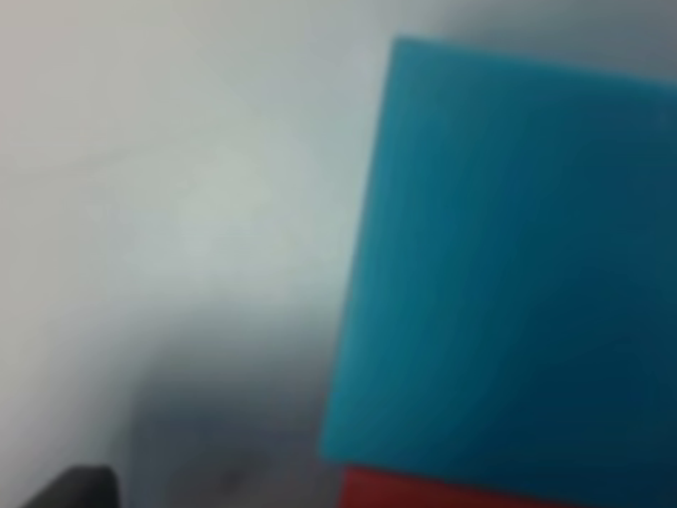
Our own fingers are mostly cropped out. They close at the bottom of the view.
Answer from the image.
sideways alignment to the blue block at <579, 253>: right: 1.8 cm
